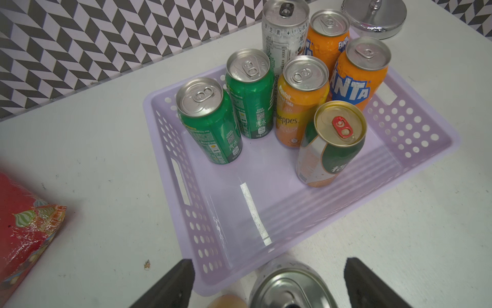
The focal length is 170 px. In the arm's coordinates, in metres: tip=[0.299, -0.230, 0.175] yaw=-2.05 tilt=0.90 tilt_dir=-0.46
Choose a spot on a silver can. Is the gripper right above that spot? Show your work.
Silver can: pixel (290, 288)
Going straight down, the gripper lands at: (265, 255)
Error right in the picture ≈ 0.018 m
Error up in the picture ≈ -0.014 m
Picture right, in the arm's axes = (cos(yaw), sin(yaw)) = (cos(-2.05), sin(-2.05)) = (-0.461, -0.887)
Picture up, in the arm's axes = (-sin(yaw), cos(yaw)) = (0.887, -0.461)
Move = error right * picture right + error up * picture up = 0.018 * (-0.461, -0.887) + (-0.014) * (0.887, -0.461) = (-0.021, -0.010) m
Target = tip + move = (0.299, -0.230) + (-0.021, -0.010) = (0.278, -0.240) m
Distance to move = sqrt((-0.021)^2 + (-0.010)^2) = 0.023 m
Lined up (within 0.02 m)? 0.023 >= 0.02, so no
